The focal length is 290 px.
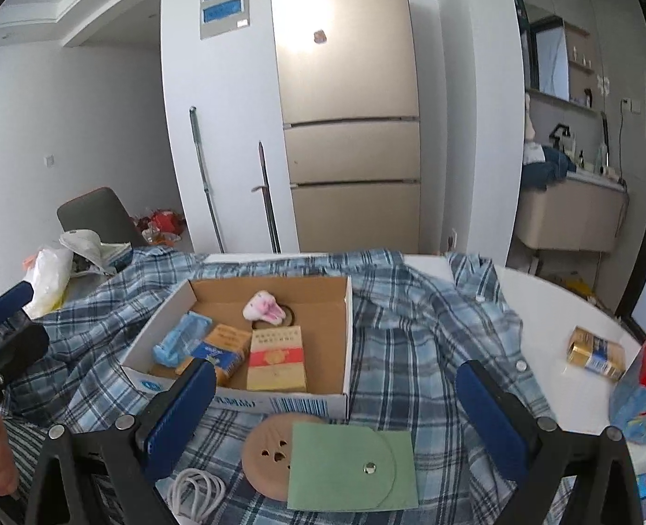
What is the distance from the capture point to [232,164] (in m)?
1.619

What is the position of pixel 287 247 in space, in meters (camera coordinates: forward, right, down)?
(1.834, -0.229, -0.098)

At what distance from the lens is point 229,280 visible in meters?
0.384

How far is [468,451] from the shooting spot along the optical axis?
0.163m

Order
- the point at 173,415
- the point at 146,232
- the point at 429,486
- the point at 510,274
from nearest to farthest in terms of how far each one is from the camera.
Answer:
the point at 173,415, the point at 429,486, the point at 510,274, the point at 146,232

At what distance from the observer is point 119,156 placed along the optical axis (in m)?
2.324

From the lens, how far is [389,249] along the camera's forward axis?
119.7cm

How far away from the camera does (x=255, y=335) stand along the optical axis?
0.301m

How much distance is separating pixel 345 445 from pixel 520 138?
1.308 meters

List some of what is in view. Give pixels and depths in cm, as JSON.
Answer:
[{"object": "shirt", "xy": [409, 340], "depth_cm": 30.7}]

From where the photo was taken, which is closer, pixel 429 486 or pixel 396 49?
pixel 429 486

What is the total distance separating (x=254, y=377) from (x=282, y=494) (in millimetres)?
115

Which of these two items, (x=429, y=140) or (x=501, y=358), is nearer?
(x=501, y=358)

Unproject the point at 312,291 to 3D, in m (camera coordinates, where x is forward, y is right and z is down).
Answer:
(0.377, -0.014, 0.038)

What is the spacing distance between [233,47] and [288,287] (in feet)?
5.361

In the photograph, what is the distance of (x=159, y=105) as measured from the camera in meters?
2.747

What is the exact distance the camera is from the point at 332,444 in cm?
17.9

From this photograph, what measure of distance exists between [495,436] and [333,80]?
1113 mm
